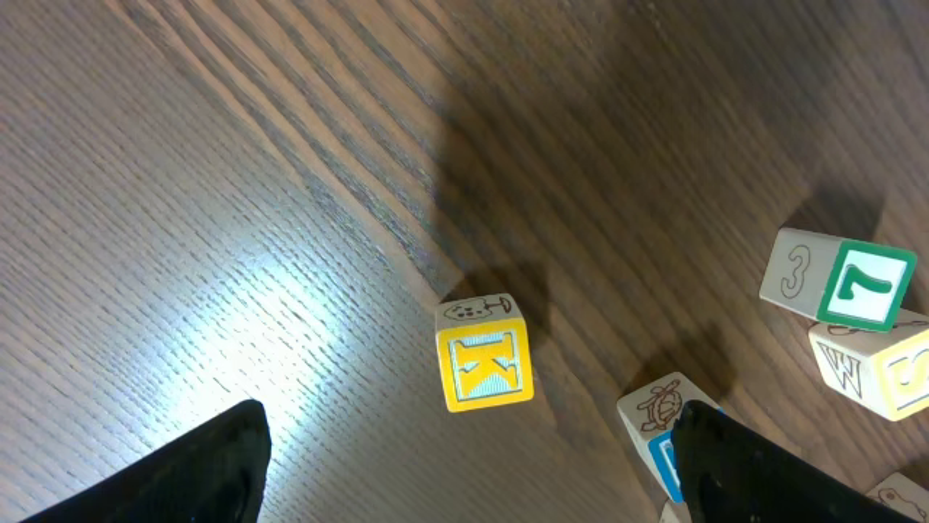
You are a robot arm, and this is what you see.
Input: Where is the white cube at column 649, row 407 left-right relative to the gripper fingers, and how far? No need to be exact.
Output: Right by 7 centimeters
Input: Are you pointing at the wooden cube at column 482, row 339 closely enough that the miss is under 0.8 centimeters? (yes/no)
Output: No
Input: Estimate the distance from the camera to the white cube at column 649, row 407. No need to be exact.
Output: Roughly 18 centimeters
Input: Along the approach direction, how far is the wooden cube at column 482, row 339 past the fingertips? No need to be exact.
Output: Roughly 6 centimeters
